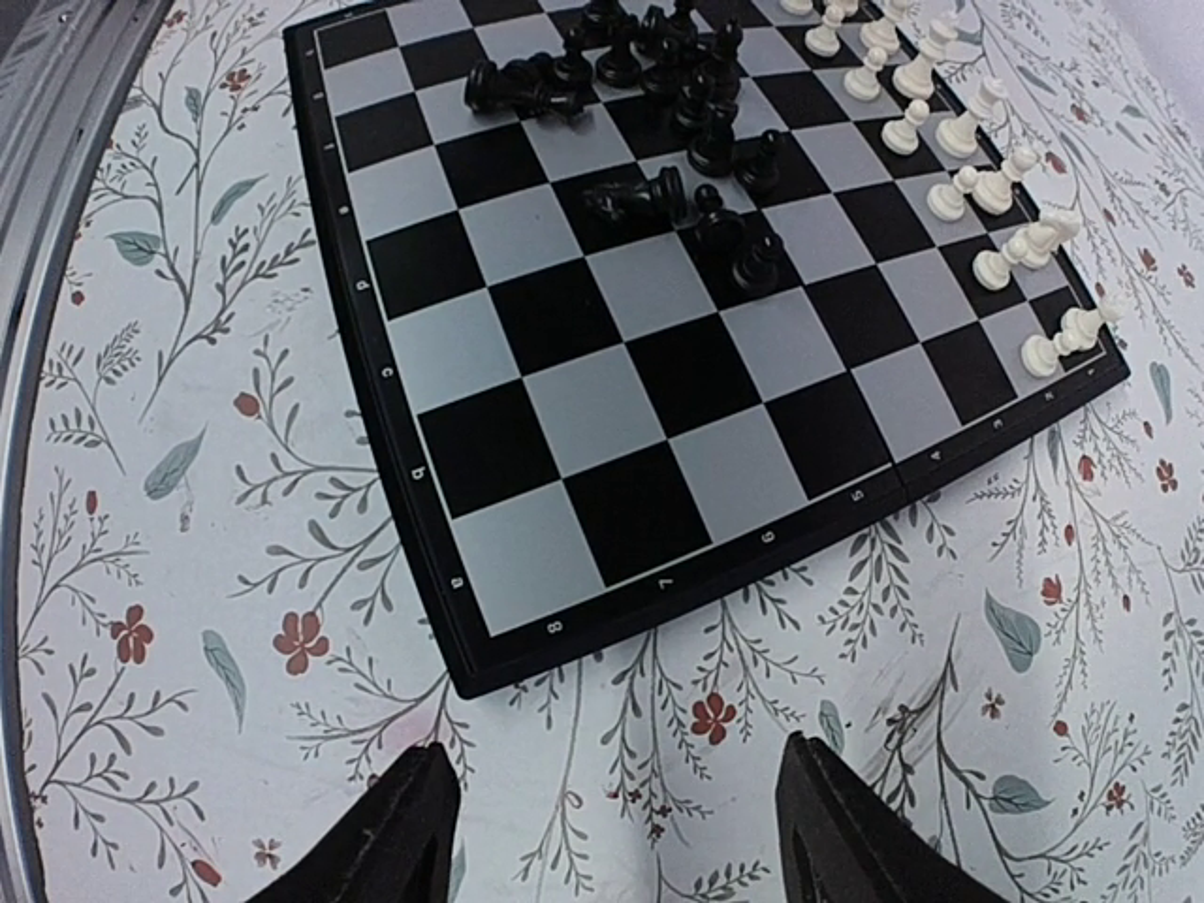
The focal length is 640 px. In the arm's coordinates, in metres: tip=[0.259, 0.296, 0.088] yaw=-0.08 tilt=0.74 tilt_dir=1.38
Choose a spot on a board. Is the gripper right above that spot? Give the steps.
Board: pixel (616, 441)
Spot straight below the gripper: (582, 715)
Error right in the image ≈ 0.009 m
Error up in the image ≈ 0.076 m
Image right, in the arm's axes = (cos(yaw), sin(yaw)) = (cos(-0.08), sin(-0.08)) = (0.997, -0.080)
Image up, in the arm's axes = (-sin(yaw), cos(yaw)) = (0.080, 0.997)
Move = error right × image right + error up × image up = 0.009 × (0.997, -0.080) + 0.076 × (0.080, 0.997) = (0.015, 0.075) m
New position = tip + move = (0.259, 0.296) + (0.015, 0.075) = (0.274, 0.371) m
Distance to move = √(0.015² + 0.075²) = 0.076 m
Lined up (within 0.02 m)? 0.076 ≥ 0.02, so no
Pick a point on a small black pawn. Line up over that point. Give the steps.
Small black pawn: pixel (759, 174)
Spot straight below the gripper: (582, 715)
Error right in the image ≈ 0.060 m
Error up in the image ≈ 0.169 m
Image right, in the arm's axes = (cos(yaw), sin(yaw)) = (cos(-0.08), sin(-0.08)) = (0.997, -0.080)
Image up, in the arm's axes = (-sin(yaw), cos(yaw)) = (0.080, 0.997)
Move = error right × image right + error up × image up = 0.060 × (0.997, -0.080) + 0.169 × (0.080, 0.997) = (0.073, 0.164) m
New position = tip + move = (0.259, 0.296) + (0.073, 0.164) = (0.332, 0.460) m
Distance to move = √(0.073² + 0.164²) = 0.180 m
Lined up before the move (within 0.02 m)? 0.180 ≥ 0.02, so no
